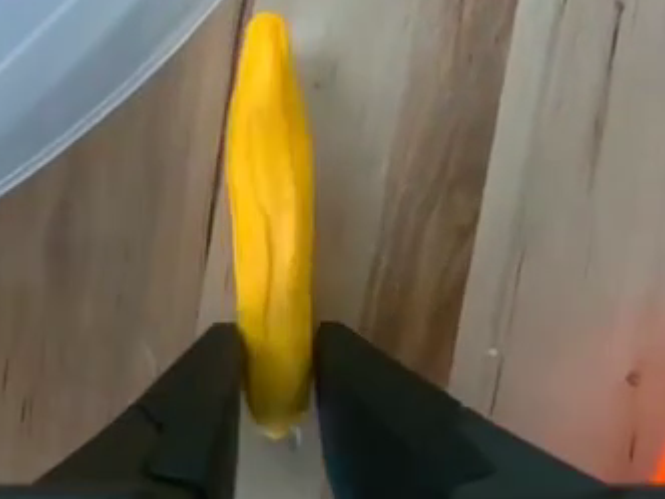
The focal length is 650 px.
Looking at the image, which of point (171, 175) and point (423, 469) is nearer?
point (423, 469)

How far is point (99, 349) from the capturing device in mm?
104

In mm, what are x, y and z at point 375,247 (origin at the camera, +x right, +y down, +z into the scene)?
(7, 0, 109)

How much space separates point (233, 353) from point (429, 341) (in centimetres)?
3.5

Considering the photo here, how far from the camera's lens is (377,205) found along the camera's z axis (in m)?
0.108

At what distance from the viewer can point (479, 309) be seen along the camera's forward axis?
0.111 m

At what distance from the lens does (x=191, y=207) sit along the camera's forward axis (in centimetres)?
10.5

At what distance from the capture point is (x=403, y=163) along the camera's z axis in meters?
0.109

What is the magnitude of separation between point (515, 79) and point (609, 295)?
0.126 ft

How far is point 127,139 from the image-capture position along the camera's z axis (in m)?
0.104

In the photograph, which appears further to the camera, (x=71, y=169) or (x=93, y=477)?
(x=71, y=169)

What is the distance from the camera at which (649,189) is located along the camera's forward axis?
4.47 inches

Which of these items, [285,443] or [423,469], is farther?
[285,443]

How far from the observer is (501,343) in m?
0.112

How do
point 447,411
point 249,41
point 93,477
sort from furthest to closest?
point 249,41
point 447,411
point 93,477

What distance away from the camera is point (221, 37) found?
0.344 feet

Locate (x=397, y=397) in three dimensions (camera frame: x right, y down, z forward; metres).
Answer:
(0.007, 0.018, 0.080)

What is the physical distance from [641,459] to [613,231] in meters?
0.038

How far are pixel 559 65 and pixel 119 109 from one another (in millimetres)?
72

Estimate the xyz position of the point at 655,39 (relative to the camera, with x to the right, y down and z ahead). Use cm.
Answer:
(5.1, -3.4, 11.3)

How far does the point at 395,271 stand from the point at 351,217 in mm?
11

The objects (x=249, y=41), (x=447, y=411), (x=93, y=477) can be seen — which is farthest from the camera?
(x=249, y=41)
